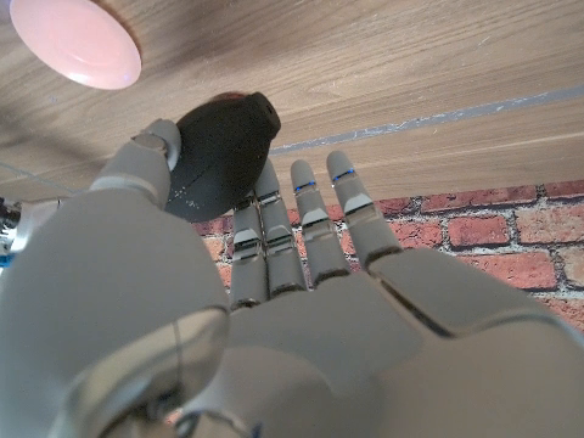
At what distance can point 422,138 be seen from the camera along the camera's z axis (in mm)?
399

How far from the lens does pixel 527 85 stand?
1.051ft

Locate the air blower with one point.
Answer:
(223, 144)

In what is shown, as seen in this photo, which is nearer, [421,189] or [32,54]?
[32,54]

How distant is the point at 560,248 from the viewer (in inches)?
20.40

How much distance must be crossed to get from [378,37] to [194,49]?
162 millimetres

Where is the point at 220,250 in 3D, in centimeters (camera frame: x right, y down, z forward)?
(-19.6, 7.7, 70.8)

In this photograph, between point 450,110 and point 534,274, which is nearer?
point 450,110

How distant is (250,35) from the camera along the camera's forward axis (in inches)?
9.28

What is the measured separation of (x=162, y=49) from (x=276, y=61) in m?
0.107

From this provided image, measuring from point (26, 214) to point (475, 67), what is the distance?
491 mm

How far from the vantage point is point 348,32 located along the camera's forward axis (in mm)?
243

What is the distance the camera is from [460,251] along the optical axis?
0.554 metres

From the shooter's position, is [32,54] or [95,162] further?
[95,162]

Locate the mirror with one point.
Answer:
(78, 44)

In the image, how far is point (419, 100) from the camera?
0.328m

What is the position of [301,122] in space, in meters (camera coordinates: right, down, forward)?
(0.008, -0.113, 0.353)

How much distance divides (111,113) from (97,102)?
0.021 metres

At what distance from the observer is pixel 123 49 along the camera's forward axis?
22.3 centimetres
